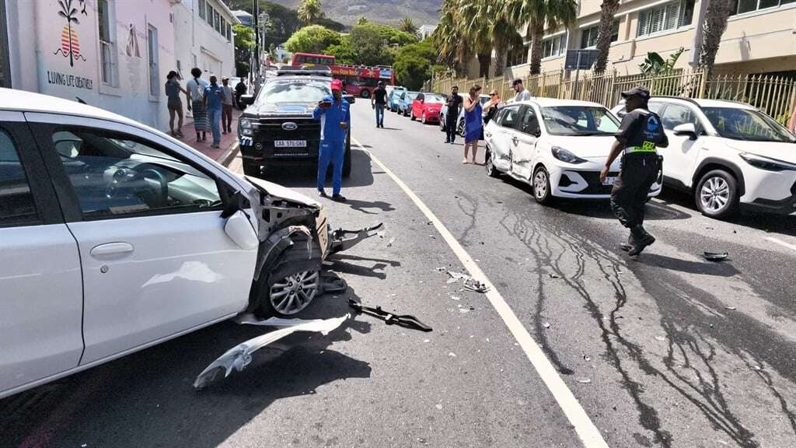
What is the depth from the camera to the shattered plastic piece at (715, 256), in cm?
641.8
